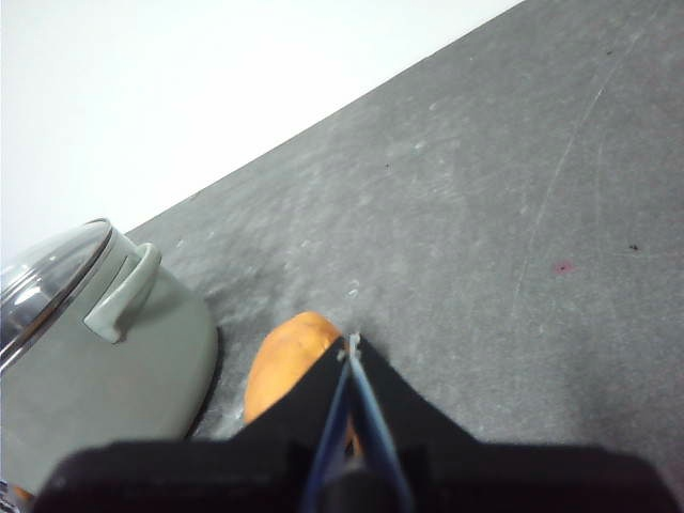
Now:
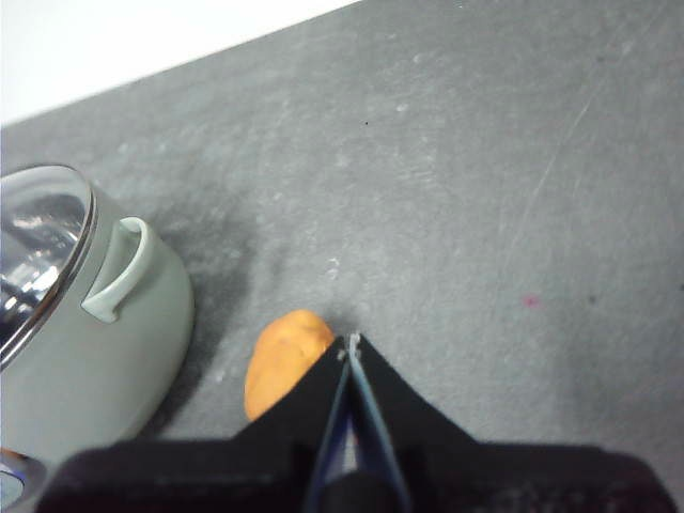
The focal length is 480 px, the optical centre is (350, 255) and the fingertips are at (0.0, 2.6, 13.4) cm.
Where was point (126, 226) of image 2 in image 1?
[137, 252]
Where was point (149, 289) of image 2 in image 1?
[161, 317]
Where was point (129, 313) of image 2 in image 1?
[137, 336]
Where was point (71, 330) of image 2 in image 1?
[70, 346]
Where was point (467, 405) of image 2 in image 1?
[500, 385]
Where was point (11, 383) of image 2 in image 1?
[9, 394]
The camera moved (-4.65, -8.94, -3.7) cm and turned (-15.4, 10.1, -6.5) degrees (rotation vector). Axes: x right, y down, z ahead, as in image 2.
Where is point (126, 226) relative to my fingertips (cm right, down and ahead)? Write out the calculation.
Same point in image 1: (137, 252)
Lens distortion: small
Corrected for the turn = (137, 252) rotated by (15.4, -10.1, 6.5) degrees = (22, 78)
Shift in y = 78 - 226 = -148 px
Pixels from centre = 78 - 255 = -177 px
Depth = (focal length · move down - pixels from centre · move ahead) / shift = (480 · (-8.94) - (-177) · (-3.7)) / (-148) = (-4291.2 - 654.9) / (-148) = -4946.1 / (-148) = 33.4 cm
Right of the camera ≈ -15.4 cm
Down from the camera ≈ -2.0 cm
From the fingertips = (right, down, depth) - fingertips = (-15.4, -2.0, 33.4) - (0.0, 2.6, 13.4) = (-15.4, -4.6, 20.0) cm
Between the fingers? no
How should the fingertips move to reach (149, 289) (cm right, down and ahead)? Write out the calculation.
Same point in image 1: (161, 317)
Lens distortion: small
Corrected for the turn = (161, 317) rotated by (15.4, -10.1, 6.5) degrees = (54, 157)
Shift in y = 157 - 289 = -132 px
Pixels from centre = 157 - 255 = -98 px
Depth = (focal length · move down - pixels from centre · move ahead) / shift = (480 · (-8.94) - (-98) · (-3.7)) / (-132) = (-4291.2 - 362.6) / (-132) = -4653.8 / (-132) = 35.3 cm
Right of the camera = (x - centre x) · depth / focal length = (149 - 350) · 35.3 / 480 = -14.8 cm
Down from the camera = (y - centre y) · depth / focal length = (289 - 255) · 35.3 / 480 = 2.5 cm
From the fingertips = (right, down, depth) - fingertips = (-14.8, 2.5, 35.3) - (0.0, 2.6, 13.4) = (-14.8, -0.1, 21.9) cm
Between the fingers? no
